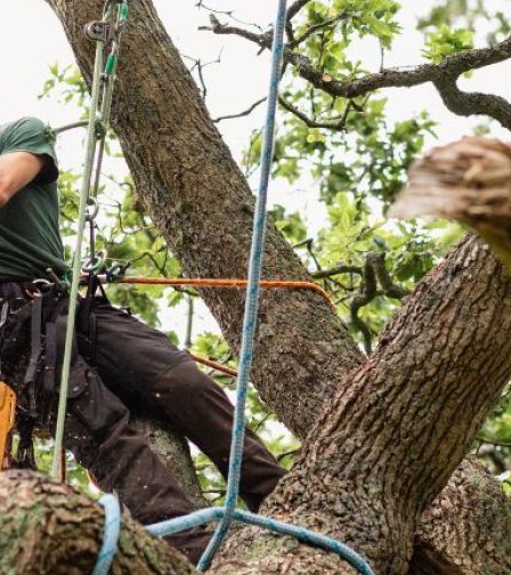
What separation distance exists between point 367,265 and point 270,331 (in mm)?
2727

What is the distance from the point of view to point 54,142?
8635 mm

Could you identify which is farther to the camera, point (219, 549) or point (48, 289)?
point (48, 289)

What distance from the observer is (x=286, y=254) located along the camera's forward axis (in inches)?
326

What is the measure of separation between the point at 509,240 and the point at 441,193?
4.7 inches

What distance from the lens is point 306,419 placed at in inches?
304

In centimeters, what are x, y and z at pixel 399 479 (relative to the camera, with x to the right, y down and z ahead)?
(34, 45, 660)

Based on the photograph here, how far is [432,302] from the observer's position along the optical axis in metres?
6.52

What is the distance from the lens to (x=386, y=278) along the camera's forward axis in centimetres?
1063

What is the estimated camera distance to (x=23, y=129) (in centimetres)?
858

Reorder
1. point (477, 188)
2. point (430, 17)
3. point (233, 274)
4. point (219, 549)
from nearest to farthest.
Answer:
1. point (477, 188)
2. point (219, 549)
3. point (233, 274)
4. point (430, 17)

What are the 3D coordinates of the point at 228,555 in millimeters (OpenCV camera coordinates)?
(-60, 597, 6218)

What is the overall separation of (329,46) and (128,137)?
305cm

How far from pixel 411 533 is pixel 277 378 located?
1252 mm

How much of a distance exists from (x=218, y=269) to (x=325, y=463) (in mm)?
1688

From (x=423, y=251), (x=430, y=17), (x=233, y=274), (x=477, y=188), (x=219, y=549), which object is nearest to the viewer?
(x=477, y=188)

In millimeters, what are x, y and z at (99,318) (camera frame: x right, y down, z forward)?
(-445, 90, 7957)

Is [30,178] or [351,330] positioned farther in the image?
[351,330]

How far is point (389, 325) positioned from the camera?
21.9 feet

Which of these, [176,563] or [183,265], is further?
[183,265]

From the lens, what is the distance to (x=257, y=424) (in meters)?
12.3

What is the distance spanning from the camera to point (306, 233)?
14.5 metres

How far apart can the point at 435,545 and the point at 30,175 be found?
6.71 ft
